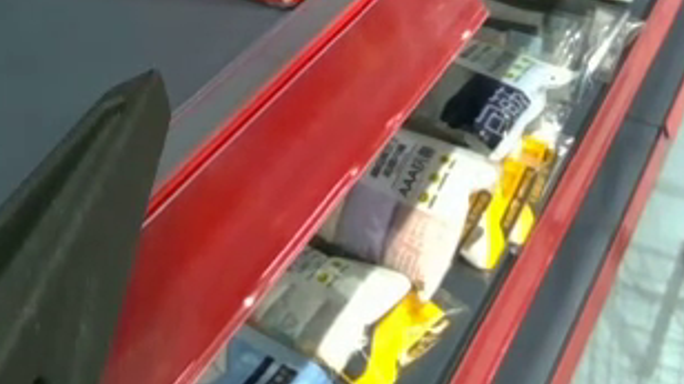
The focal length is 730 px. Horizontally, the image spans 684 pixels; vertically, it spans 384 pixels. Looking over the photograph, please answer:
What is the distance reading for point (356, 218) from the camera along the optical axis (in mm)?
639

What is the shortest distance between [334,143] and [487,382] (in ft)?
1.551

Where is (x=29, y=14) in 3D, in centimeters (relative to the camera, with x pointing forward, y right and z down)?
(21.0, -8.7, -5.0)

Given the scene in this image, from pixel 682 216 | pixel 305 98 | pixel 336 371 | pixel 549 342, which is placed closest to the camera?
pixel 305 98

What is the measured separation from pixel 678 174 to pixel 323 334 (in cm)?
104.0

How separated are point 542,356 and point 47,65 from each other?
3.081 feet

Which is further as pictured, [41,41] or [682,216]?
[682,216]

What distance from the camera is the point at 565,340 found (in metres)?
1.041

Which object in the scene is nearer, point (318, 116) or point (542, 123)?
point (318, 116)

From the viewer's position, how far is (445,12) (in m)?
0.234

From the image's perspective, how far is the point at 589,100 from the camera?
2.555 feet

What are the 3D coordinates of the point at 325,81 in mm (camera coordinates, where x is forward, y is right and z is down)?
(195, -4, -30)

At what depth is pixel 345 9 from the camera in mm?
200

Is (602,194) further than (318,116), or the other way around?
(602,194)

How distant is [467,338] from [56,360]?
55.4cm

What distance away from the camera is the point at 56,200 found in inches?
3.89

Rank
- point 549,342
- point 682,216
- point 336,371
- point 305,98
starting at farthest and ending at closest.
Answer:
point 682,216 > point 549,342 > point 336,371 > point 305,98

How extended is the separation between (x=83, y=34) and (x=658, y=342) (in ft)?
3.792

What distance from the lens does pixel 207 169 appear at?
0.550 ft

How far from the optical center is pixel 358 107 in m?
0.206

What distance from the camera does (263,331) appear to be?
58.9 cm

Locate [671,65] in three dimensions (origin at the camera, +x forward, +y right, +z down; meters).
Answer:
(1.378, 0.641, -0.245)

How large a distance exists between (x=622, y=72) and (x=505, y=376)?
1.444 ft
